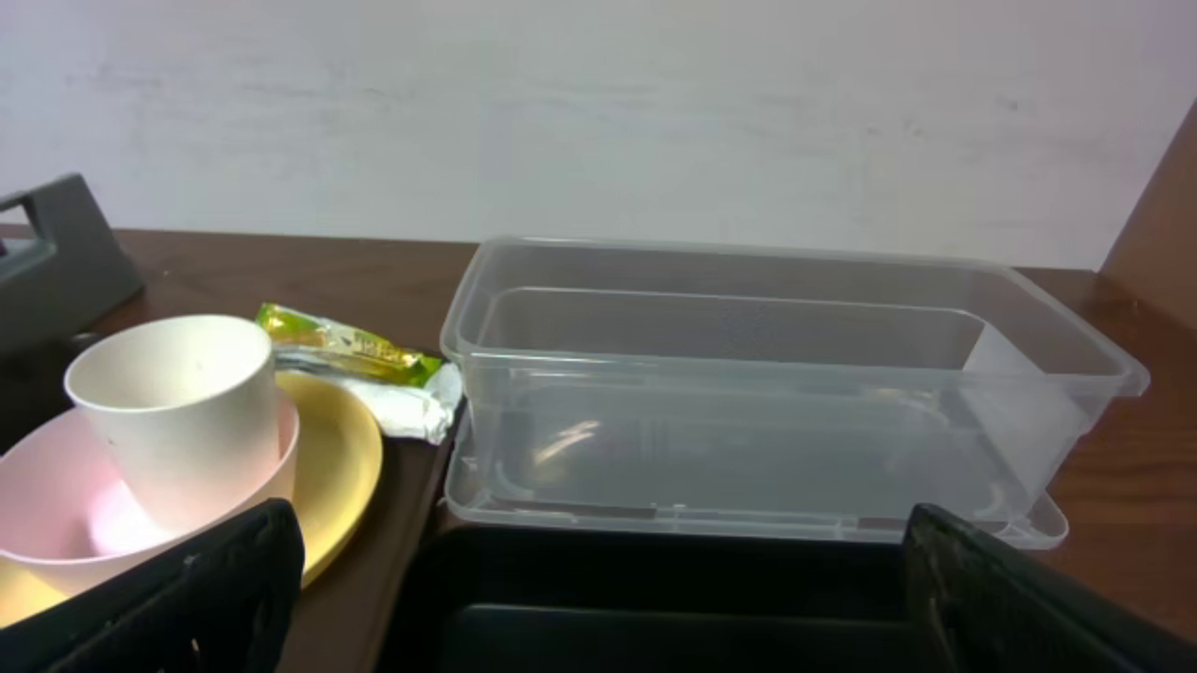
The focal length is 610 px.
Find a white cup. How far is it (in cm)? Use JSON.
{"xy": [197, 419], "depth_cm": 23.8}
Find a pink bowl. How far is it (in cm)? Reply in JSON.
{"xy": [81, 533], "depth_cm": 27.4}
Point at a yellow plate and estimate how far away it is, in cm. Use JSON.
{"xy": [339, 470], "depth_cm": 31.2}
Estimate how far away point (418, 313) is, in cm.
48.7
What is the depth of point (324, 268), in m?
0.550
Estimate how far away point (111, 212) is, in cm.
60.2
